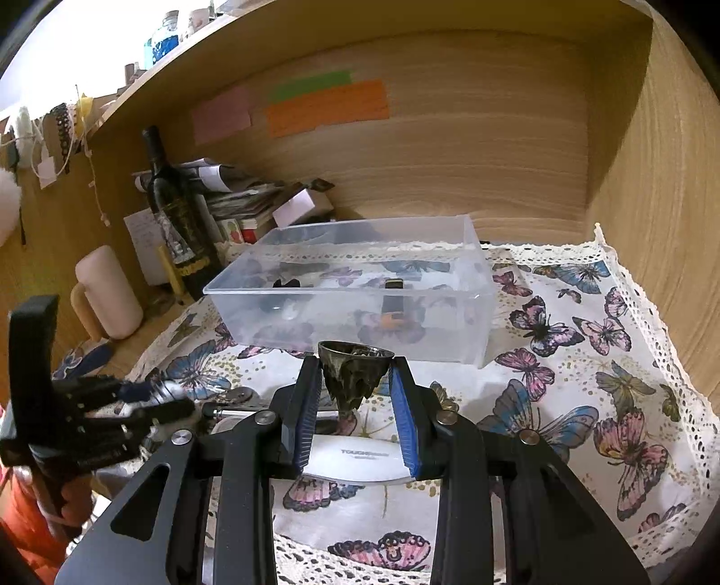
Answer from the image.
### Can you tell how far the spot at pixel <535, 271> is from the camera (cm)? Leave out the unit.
30.1

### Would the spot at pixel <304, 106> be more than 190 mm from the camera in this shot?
Yes

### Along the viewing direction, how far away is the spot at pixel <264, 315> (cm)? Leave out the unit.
24.2

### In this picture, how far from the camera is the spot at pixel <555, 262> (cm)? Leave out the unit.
29.8

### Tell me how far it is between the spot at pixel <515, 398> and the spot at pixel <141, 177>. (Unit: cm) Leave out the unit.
61.5

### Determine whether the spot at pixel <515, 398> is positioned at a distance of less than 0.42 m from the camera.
Yes

